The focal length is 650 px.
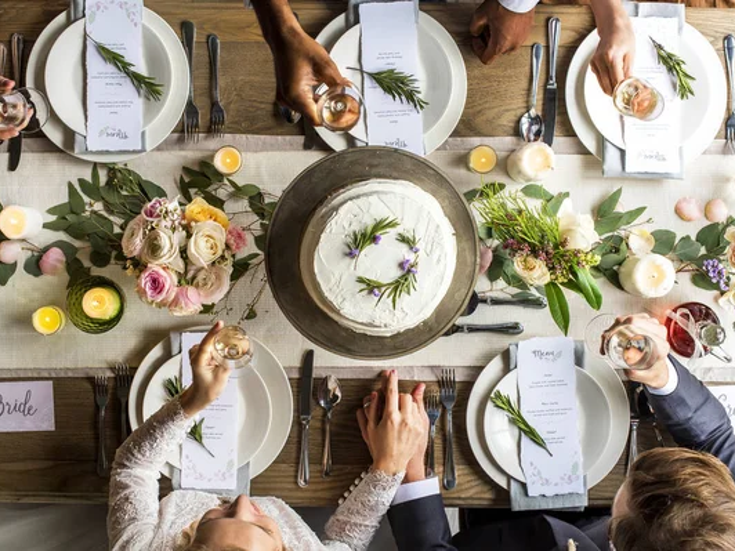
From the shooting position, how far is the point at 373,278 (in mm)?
1307

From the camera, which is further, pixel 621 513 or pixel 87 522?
pixel 87 522

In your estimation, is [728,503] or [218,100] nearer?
[728,503]

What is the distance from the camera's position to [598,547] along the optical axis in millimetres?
1642

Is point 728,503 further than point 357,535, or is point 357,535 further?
point 357,535

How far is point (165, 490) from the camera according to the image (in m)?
1.66

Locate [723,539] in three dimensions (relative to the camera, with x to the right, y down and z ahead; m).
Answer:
(0.69, 0.51, 1.26)

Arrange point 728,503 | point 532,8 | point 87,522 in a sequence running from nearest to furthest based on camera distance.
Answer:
point 728,503 → point 532,8 → point 87,522

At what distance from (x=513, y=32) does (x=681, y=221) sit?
2.09 ft

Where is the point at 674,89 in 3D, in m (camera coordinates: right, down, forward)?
(0.77, -0.47, 1.62)

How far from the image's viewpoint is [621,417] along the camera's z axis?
162 centimetres

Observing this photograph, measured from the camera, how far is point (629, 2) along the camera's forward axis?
1.62m

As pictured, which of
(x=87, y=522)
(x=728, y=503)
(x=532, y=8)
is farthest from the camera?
(x=87, y=522)

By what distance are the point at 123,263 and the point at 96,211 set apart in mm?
149

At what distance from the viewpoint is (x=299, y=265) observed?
1.42 metres

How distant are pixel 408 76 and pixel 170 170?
2.12 ft

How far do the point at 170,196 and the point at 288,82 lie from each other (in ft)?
1.42

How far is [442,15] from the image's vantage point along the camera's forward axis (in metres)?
1.68

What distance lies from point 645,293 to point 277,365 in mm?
912

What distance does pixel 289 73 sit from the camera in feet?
4.90

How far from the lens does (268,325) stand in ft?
5.43

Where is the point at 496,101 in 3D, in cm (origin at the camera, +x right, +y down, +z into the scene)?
(33, -45, 167)

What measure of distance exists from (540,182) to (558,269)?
1.03ft
